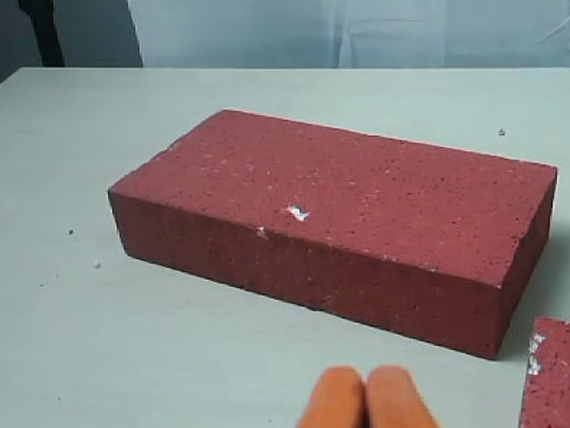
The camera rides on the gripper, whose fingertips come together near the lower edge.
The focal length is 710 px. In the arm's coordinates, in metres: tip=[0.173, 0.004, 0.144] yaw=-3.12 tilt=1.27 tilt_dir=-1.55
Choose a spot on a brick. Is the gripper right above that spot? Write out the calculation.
Brick: pixel (410, 238)
Going straight down, the gripper lands: below the picture
Offset right in the picture ≈ 0.028 m
Offset up in the picture ≈ 0.211 m
Picture right, in the arm's axes = (cos(yaw), sin(yaw)) = (cos(-3.12), sin(-3.12)) = (-1.000, -0.022)
Picture up, in the arm's axes = (-sin(yaw), cos(yaw)) = (0.022, -1.000)
Move = offset right × picture right + offset up × picture up = 0.028 × (-1.000, -0.022) + 0.211 × (0.022, -1.000) = (-0.023, -0.212) m
Goal = tip + move = (0.173, 0.004) + (-0.023, -0.212) = (0.150, -0.208) m
Distance to move = √((-0.023)² + (-0.212)²) = 0.213 m
Lined up (within 0.02 m)? 0.213 ≥ 0.02, so no
